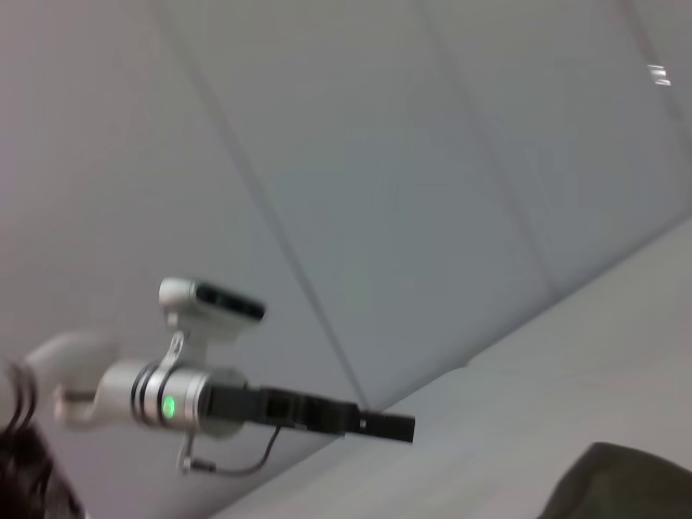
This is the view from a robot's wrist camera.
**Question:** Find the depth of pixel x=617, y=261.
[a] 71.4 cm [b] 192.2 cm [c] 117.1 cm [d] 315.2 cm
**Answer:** [c] 117.1 cm

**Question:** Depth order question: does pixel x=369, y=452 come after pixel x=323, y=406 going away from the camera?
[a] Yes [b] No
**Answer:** [a] Yes

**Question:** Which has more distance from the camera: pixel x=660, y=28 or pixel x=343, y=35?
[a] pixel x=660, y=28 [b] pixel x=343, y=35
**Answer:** [a] pixel x=660, y=28

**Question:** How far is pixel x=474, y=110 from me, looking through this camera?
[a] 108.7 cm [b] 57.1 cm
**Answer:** [a] 108.7 cm

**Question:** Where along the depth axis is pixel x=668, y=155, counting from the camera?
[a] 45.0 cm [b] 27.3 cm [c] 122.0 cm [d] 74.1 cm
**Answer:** [c] 122.0 cm

